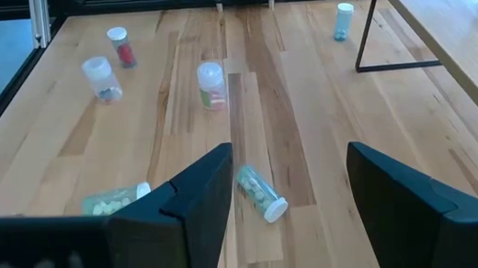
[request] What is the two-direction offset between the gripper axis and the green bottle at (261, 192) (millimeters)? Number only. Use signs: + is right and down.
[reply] (-17, 140)
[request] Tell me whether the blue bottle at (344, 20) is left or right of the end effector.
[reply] right
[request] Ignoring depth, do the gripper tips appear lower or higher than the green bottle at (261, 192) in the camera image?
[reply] higher
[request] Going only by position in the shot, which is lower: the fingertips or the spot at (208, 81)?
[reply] the fingertips
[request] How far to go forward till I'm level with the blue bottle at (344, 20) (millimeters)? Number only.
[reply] 427
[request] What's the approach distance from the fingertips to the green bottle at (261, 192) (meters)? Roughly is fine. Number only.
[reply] 0.16
